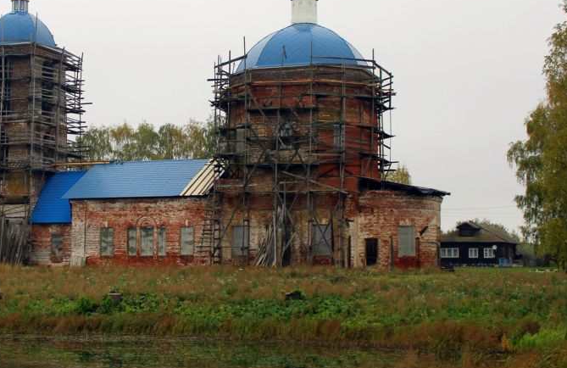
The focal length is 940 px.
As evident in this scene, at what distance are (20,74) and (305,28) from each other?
14.5 m

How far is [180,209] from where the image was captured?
40356 millimetres

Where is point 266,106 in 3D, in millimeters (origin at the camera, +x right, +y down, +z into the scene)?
(-722, -3305, 39957)

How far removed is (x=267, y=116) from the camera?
1579 inches

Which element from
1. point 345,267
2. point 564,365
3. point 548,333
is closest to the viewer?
point 564,365

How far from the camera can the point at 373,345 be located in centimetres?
2313

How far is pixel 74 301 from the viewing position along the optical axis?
27.3m

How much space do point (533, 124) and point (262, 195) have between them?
1347 centimetres

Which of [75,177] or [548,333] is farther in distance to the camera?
[75,177]

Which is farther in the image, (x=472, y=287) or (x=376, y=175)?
(x=376, y=175)

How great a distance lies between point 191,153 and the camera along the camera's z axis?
61508mm

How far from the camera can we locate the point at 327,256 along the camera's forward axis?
3817 centimetres

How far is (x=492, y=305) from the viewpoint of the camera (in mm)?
25589

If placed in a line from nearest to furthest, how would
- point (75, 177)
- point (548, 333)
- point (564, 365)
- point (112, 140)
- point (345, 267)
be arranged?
point (564, 365) → point (548, 333) → point (345, 267) → point (75, 177) → point (112, 140)

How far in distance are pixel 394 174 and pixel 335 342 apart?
43035mm

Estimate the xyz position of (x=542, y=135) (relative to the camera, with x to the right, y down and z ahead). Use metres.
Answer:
(10.18, -1.94, 37.88)

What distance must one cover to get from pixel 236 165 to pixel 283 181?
253cm

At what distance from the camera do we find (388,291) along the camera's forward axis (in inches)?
1112

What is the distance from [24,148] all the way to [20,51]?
486cm

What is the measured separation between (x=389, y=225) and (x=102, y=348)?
18198 mm

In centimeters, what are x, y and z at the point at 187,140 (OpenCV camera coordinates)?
(-641, -292, 6256)

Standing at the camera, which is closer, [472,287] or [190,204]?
[472,287]

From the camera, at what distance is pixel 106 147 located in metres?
65.0
